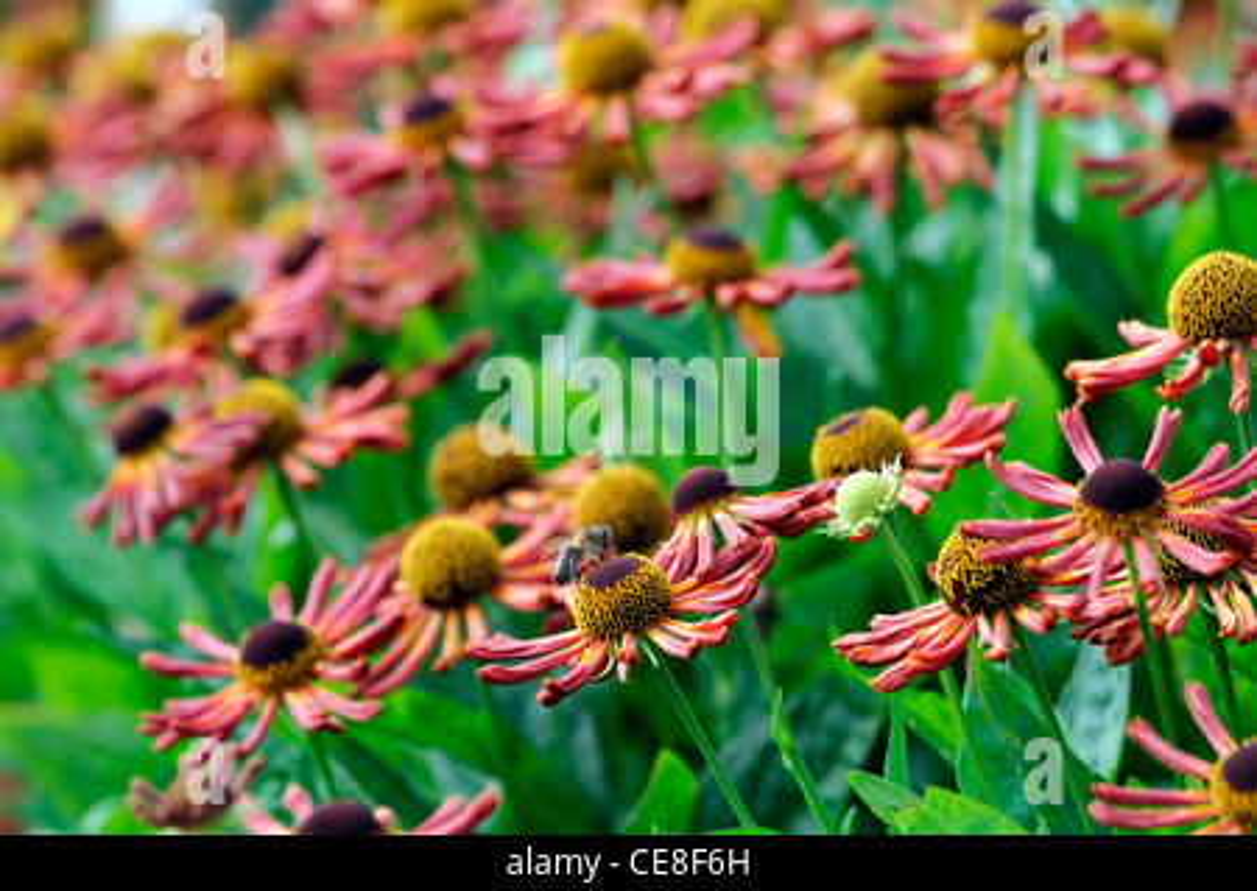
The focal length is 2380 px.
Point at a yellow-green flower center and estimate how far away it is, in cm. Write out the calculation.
Position in the image: (476, 465)
Endpoints: (428, 479), (526, 451)
Size in pixels = √((526 - 428)² + (479 - 451)²) = 102 px
Physical size ≈ 2.4 cm
Depth = focal length · physical size / size in pixels = 2380 · 2.4 / 102 = 56.0 cm
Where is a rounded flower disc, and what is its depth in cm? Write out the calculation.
Position in the image: (621, 596)
Endpoints: (574, 618), (666, 576)
Size in pixels = √((666 - 574)² + (618 - 576)²) = 101 px
Physical size ≈ 1.8 cm
Depth = focal length · physical size / size in pixels = 2380 · 1.8 / 101 = 42.4 cm
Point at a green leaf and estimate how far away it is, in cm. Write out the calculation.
Position in the image: (928, 811)
Endpoints: (856, 791), (1023, 830)
Size in pixels = √((1023 - 856)² + (830 - 791)²) = 171 px
Physical size ≈ 3.0 cm
Depth = focal length · physical size / size in pixels = 2380 · 3.0 / 171 = 41.8 cm
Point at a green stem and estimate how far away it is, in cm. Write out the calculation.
Position in the image: (948, 671)
Endpoints: (886, 520), (993, 803)
Size in pixels = √((993 - 886)² + (803 - 520)²) = 303 px
Physical size ≈ 5.4 cm
Depth = focal length · physical size / size in pixels = 2380 · 5.4 / 303 = 42.4 cm
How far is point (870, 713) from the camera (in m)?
0.505
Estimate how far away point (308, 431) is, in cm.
60.0
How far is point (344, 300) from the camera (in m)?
0.688
